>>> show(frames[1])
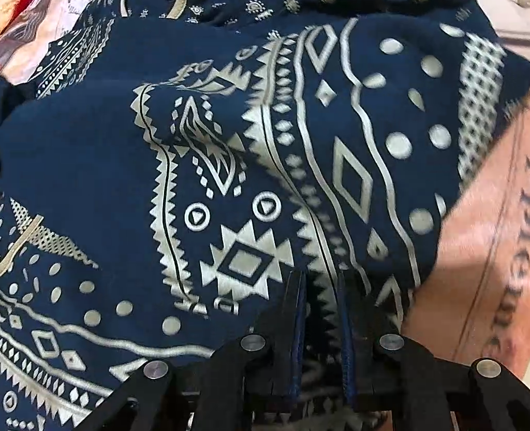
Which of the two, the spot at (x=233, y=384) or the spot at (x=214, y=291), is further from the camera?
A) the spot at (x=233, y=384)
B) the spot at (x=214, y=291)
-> B) the spot at (x=214, y=291)
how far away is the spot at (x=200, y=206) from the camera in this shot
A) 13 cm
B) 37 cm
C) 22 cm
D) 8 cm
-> A) 13 cm
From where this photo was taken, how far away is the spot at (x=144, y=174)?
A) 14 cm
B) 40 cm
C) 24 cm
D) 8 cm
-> A) 14 cm
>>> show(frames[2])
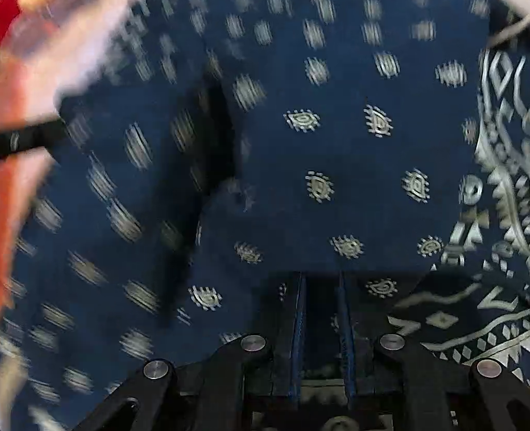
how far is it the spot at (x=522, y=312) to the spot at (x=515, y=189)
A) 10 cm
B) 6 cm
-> B) 6 cm
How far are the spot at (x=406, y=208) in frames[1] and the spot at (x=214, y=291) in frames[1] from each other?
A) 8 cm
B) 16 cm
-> A) 8 cm
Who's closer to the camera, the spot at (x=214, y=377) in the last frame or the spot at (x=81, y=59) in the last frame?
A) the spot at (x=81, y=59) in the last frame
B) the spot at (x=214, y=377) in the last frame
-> B) the spot at (x=214, y=377) in the last frame
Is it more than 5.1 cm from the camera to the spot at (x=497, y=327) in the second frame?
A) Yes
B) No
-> A) Yes
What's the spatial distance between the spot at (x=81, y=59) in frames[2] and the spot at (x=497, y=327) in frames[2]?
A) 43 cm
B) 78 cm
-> A) 43 cm
